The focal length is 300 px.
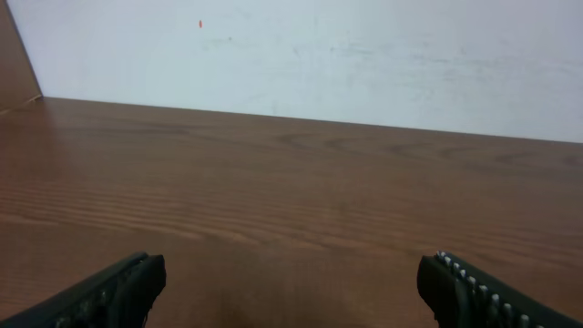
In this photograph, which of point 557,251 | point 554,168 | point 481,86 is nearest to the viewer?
point 557,251

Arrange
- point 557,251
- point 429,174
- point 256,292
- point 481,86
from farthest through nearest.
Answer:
point 481,86 > point 429,174 > point 557,251 > point 256,292

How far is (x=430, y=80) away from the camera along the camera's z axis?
566 mm

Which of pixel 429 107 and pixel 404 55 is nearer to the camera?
pixel 404 55

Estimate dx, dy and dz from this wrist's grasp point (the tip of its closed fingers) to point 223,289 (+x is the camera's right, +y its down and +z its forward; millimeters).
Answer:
(-63, 80, 174)

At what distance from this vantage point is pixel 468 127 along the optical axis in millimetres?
611

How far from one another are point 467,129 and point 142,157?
2.031ft

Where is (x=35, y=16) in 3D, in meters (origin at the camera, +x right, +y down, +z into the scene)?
(-0.472, -0.270, 0.537)

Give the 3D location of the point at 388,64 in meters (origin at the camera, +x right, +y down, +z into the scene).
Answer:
(0.178, -0.188, 0.554)

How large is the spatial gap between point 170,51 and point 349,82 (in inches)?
13.58

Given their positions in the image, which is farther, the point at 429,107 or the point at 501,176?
the point at 429,107

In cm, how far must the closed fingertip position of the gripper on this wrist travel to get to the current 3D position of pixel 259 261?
21.5

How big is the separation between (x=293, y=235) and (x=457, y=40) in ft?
1.527

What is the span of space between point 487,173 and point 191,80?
0.560m

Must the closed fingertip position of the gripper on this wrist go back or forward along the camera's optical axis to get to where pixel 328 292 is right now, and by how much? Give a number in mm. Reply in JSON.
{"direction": "forward", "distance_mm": 179}

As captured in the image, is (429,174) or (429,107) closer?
(429,174)

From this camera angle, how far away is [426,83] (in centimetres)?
56.9

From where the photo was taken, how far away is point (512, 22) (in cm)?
51.0

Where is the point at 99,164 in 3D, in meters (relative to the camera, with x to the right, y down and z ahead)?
(-0.277, 0.000, 0.419)

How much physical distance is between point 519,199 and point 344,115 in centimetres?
32.6

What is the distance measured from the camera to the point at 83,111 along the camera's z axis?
22.33 inches

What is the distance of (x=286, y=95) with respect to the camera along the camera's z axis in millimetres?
591

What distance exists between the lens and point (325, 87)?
579mm

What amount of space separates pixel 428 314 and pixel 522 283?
0.119 meters

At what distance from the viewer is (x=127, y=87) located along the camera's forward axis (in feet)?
1.958

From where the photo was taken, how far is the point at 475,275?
0.076 meters

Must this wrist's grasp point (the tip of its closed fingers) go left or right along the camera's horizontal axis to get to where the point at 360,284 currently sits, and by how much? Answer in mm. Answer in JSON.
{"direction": "right", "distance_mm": 65}
